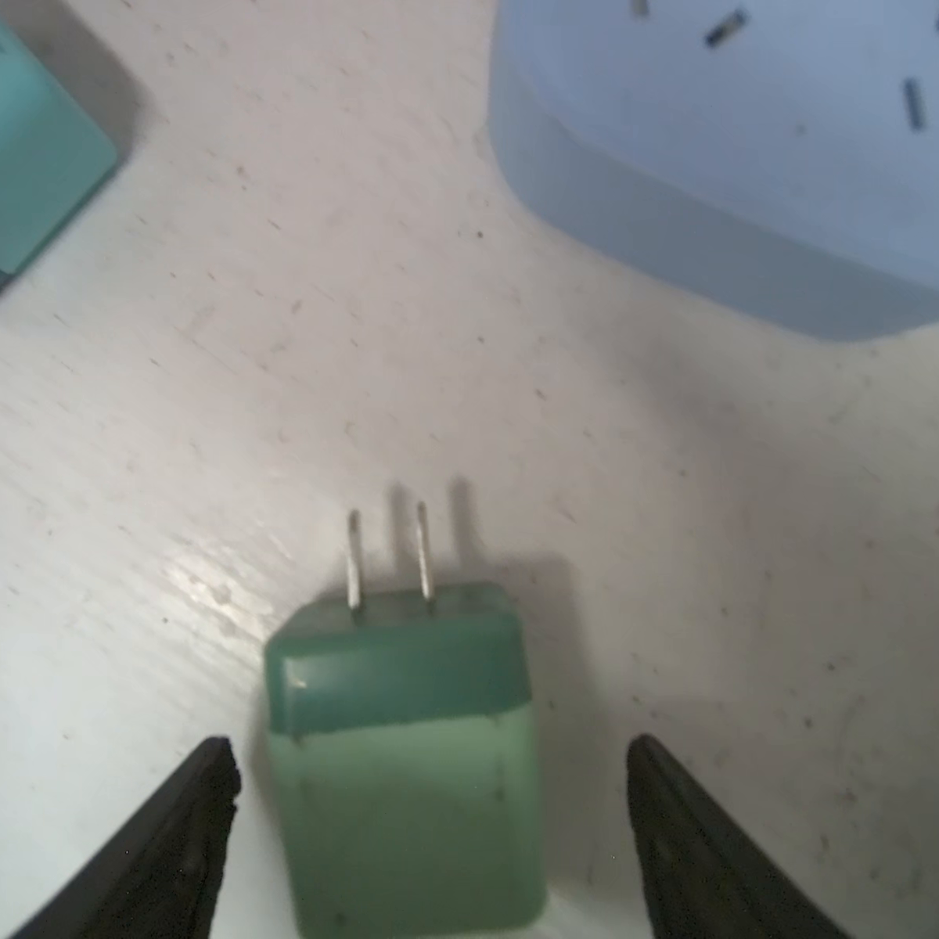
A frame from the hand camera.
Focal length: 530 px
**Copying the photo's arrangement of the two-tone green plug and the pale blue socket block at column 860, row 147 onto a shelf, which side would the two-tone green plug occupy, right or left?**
left

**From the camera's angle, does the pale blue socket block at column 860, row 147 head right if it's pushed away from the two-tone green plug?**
yes

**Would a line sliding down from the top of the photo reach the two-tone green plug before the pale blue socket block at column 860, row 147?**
no

